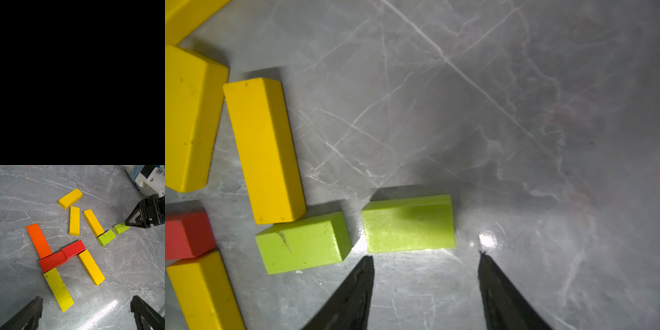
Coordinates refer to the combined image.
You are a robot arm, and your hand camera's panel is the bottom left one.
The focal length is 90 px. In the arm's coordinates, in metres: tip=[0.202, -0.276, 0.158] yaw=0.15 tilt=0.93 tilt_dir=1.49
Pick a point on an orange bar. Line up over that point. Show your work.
Orange bar: pixel (39, 240)
Where the gripper would land: (71, 296)
Offset right in the image ≈ -0.091 m
Offset up in the image ≈ 0.119 m
Image right, in the arm's axes = (cos(yaw), sin(yaw)) = (cos(0.15), sin(0.15)) = (0.989, 0.149)
Image up, in the arm's axes = (-sin(yaw), cos(yaw)) = (-0.149, 0.989)
Move = offset right × image right + offset up × image up = -0.091 × (0.989, 0.149) + 0.119 × (-0.149, 0.989) = (-0.108, 0.104) m
New position = tip + move = (0.202, -0.276) + (-0.108, 0.104) = (0.094, -0.172) m
Distance to move = √((-0.108)² + 0.104²) = 0.150 m
Lined up before the move (within 0.02 m)? 0.150 ≥ 0.02, so no
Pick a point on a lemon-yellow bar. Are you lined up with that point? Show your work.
Lemon-yellow bar: pixel (58, 289)
Where the gripper would land: (71, 296)
Offset right in the image ≈ -0.029 m
Offset up in the image ≈ 0.014 m
Image right, in the arm's axes = (cos(yaw), sin(yaw)) = (cos(0.15), sin(0.15)) = (0.989, 0.149)
Image up, in the arm's axes = (-sin(yaw), cos(yaw)) = (-0.149, 0.989)
Move = offset right × image right + offset up × image up = -0.029 × (0.989, 0.149) + 0.014 × (-0.149, 0.989) = (-0.031, 0.010) m
New position = tip + move = (0.202, -0.276) + (-0.031, 0.010) = (0.171, -0.266) m
Distance to move = √((-0.031)² + 0.010²) = 0.033 m
Lined up (within 0.02 m)? 0.033 ≥ 0.02, so no
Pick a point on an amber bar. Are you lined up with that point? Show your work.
Amber bar: pixel (91, 267)
Where the gripper would land: (71, 296)
Offset right in the image ≈ 0.046 m
Offset up in the image ≈ 0.066 m
Image right, in the arm's axes = (cos(yaw), sin(yaw)) = (cos(0.15), sin(0.15)) = (0.989, 0.149)
Image up, in the arm's axes = (-sin(yaw), cos(yaw)) = (-0.149, 0.989)
Move = offset right × image right + offset up × image up = 0.046 × (0.989, 0.149) + 0.066 × (-0.149, 0.989) = (0.036, 0.072) m
New position = tip + move = (0.202, -0.276) + (0.036, 0.072) = (0.238, -0.204) m
Distance to move = √(0.036² + 0.072²) = 0.080 m
Lined up (within 0.02 m)? 0.080 ≥ 0.02, so no
